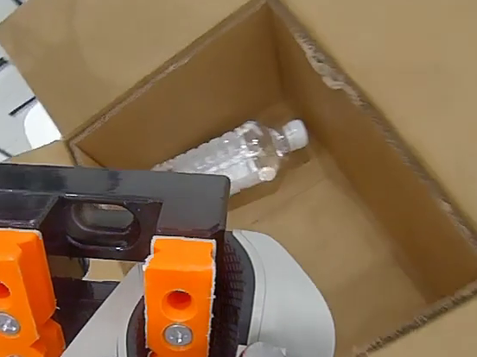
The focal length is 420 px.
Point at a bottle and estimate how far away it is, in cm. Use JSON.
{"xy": [235, 154], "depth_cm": 45.8}
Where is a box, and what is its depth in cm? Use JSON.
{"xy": [459, 45], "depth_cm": 26.8}
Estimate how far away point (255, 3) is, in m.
0.372
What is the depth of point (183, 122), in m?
0.471
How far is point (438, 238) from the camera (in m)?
0.314
